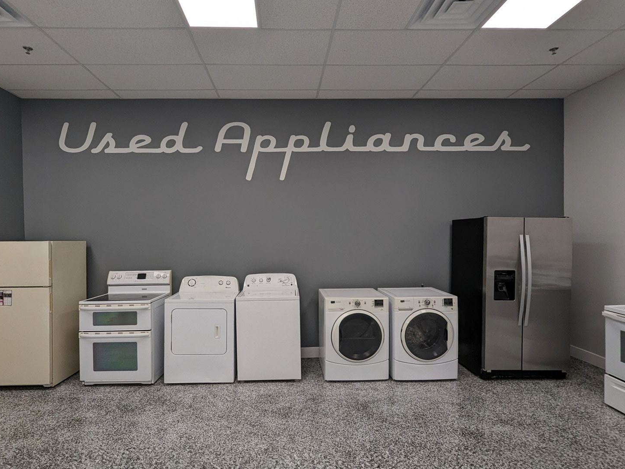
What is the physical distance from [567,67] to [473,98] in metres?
0.89

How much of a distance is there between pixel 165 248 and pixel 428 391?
2.88 metres

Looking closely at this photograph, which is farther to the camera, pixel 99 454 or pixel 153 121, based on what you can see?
pixel 153 121

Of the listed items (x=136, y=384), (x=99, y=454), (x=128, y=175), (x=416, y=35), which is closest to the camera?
(x=99, y=454)

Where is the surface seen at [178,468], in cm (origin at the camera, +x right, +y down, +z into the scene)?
(-77, 134, 217)

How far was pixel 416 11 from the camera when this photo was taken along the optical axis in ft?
8.35

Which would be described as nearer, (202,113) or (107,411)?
(107,411)

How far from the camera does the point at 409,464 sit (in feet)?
7.48

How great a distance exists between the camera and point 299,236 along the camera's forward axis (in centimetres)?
417

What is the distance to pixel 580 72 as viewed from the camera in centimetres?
367

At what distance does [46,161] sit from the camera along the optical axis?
3.89m

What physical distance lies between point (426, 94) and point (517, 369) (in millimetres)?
2765

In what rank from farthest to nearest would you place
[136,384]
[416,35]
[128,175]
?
1. [128,175]
2. [136,384]
3. [416,35]

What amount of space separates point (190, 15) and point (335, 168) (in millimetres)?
2132

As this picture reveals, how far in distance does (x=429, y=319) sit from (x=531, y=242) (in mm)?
1113

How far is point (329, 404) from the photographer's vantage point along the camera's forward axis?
10.0 ft

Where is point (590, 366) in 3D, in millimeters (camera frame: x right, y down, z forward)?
(2696, 1285, 3977)

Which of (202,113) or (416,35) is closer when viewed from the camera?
(416,35)

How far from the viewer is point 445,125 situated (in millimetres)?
4277

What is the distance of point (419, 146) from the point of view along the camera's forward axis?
4.25 m

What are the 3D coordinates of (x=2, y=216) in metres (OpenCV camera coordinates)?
(-2.97, -0.18, 3.52)

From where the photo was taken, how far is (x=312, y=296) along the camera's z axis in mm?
4181

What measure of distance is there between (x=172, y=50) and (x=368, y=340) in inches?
115
